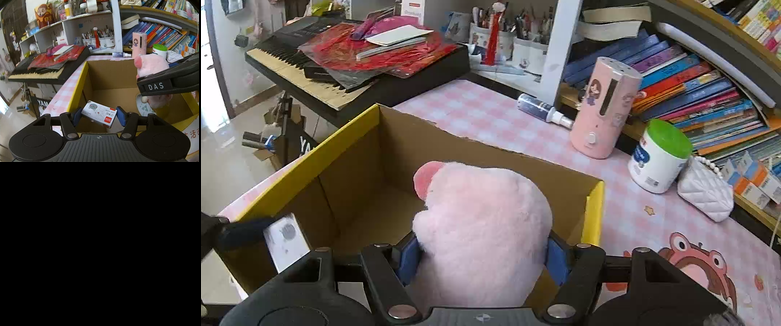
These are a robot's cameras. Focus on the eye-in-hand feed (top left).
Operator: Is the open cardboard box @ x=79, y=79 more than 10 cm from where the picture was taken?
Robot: Yes
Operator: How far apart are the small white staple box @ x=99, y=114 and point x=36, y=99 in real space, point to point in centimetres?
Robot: About 110.3 cm.
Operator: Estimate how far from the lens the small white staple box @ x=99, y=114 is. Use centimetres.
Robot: Close to 13.5 cm.
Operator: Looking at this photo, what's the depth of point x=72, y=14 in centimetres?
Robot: 52.4 cm from the camera.
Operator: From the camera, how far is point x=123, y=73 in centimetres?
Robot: The camera is 28.7 cm from point x=123, y=73.
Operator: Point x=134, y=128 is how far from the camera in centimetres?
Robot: Approximately 6.8 cm.
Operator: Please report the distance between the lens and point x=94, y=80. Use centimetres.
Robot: About 30.9 cm.
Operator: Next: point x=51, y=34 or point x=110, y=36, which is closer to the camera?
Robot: Point x=110, y=36 is closer to the camera.
